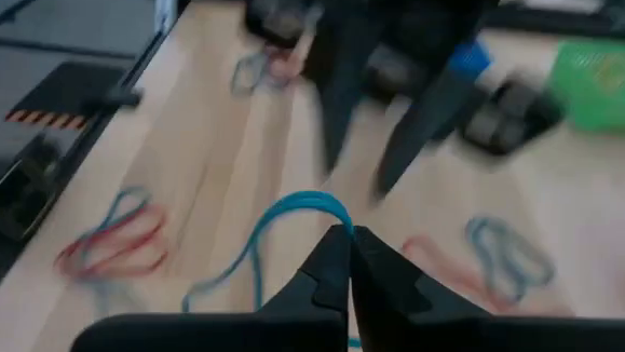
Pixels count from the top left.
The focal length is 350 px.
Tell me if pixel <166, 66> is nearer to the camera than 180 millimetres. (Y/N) N
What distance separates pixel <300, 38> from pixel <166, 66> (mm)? 288 millimetres
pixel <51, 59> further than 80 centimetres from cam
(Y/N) Y
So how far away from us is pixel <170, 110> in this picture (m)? 0.380 metres
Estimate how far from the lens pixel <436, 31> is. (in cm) 18.5 centimetres
